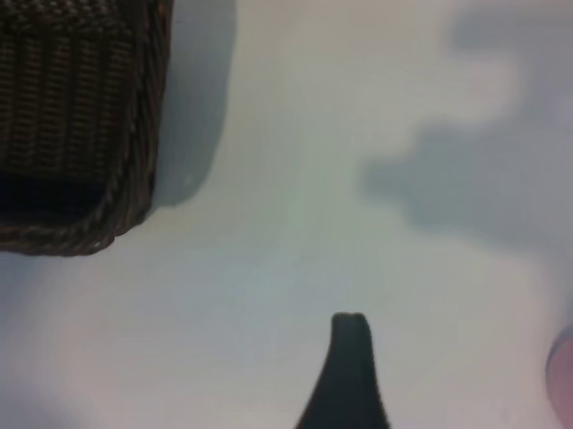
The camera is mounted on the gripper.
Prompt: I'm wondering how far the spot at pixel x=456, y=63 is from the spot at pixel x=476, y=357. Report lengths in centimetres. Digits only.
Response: 22.6

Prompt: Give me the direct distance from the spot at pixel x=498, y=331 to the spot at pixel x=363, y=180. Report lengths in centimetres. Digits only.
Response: 14.4

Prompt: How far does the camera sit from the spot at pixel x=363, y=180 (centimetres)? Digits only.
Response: 36.0

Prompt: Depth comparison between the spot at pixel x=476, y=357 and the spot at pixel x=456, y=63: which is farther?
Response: spot at pixel x=456, y=63

